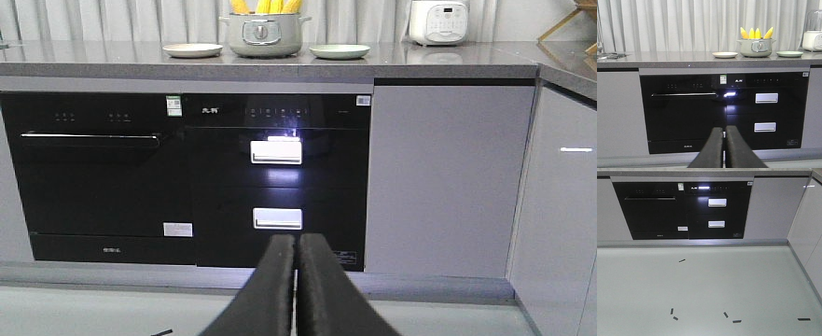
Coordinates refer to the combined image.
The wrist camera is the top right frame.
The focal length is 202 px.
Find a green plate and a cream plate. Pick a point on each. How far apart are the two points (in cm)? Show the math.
Green plate: at (789, 53), depth ≈ 158.8 cm
Cream plate: at (725, 54), depth ≈ 159.8 cm
Difference in the image plane ≈ 50.6 cm
Depth difference = 159.8 - 158.8 = 1.0 cm
Distance = √(difference in the image plane² + depth difference²) = √(50.6² + 1.0²) = 50.6 cm
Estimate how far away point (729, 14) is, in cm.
188.1
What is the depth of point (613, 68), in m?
1.33
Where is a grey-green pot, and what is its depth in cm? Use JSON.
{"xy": [755, 47], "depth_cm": 143.7}
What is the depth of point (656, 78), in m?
1.37
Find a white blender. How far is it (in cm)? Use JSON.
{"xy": [817, 30], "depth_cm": 183.3}
